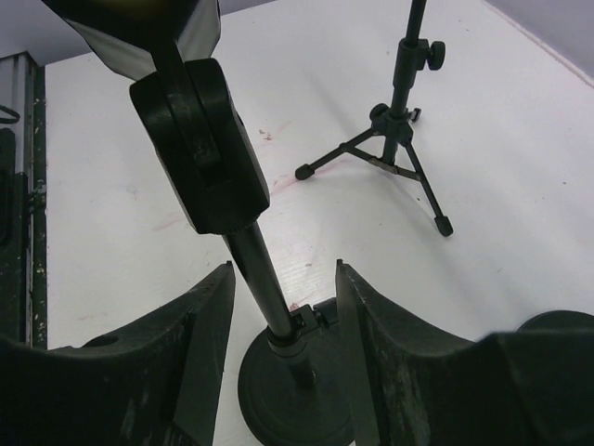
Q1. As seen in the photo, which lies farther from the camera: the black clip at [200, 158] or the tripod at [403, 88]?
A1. The tripod is more distant.

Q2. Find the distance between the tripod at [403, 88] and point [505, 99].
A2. Looks like 9.6 in.

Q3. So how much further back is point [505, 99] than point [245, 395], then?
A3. by 6.6 in

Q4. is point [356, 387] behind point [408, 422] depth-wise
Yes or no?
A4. Yes

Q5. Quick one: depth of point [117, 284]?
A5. That's 14.8 in.

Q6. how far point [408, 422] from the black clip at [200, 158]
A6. roughly 3.5 in

